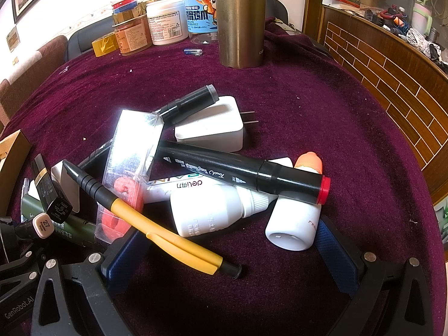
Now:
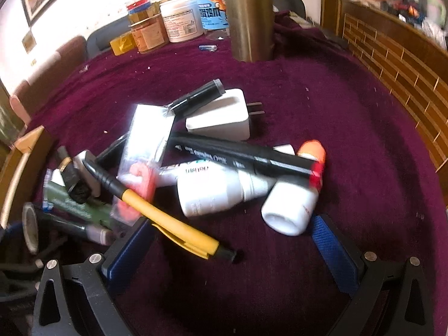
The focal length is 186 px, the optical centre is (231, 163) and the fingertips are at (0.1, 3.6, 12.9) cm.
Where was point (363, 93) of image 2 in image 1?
[353, 102]
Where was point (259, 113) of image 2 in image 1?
[253, 122]
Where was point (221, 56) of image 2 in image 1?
[207, 61]
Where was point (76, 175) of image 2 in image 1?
[53, 189]
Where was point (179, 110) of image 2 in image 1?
[169, 118]
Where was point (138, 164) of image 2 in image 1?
[124, 178]
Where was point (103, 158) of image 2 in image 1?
[84, 167]
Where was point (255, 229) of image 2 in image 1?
[257, 246]
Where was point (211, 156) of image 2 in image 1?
[205, 170]
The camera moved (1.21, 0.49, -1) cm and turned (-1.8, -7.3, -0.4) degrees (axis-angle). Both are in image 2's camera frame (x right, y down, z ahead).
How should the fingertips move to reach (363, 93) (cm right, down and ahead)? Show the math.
Same point in image 1: (353, 102)
Lens distortion: too large to triangulate
Depth by eye ≈ 16.1 cm
Right of the camera ≈ 15.0 cm
Down from the camera ≈ -8.0 cm
Offset = (right, down, depth) − fingertips = (15.0, -8.0, 16.1) − (0.1, 3.6, 12.9) = (14.9, -11.6, 3.2) cm
Between the fingers? no
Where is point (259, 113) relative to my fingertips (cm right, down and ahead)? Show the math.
Same point in image 1: (253, 122)
Lens distortion: small
With the camera's turn undone = (253, 122) rotated by (1.8, 7.3, 0.4) degrees = (278, 115)
Parallax in x = 278 − 259 = 19 px
Pixels from centre = 278 − 231 = 47 px
Depth = (focal length × move right − pixels from centre × move ahead) ÷ parallax = (186 × 1.21 − 47 × (-1)) ÷ 19 = (225.06 − (-47)) ÷ 19 = 272.06 ÷ 19 = 14.3 cm
Right of the camera ≈ 2.2 cm
Down from the camera ≈ -4.0 cm
Offset = (right, down, depth) − fingertips = (2.2, -4.0, 14.3) − (0.1, 3.6, 12.9) = (2.1, -7.6, 1.4) cm
Between the fingers? no
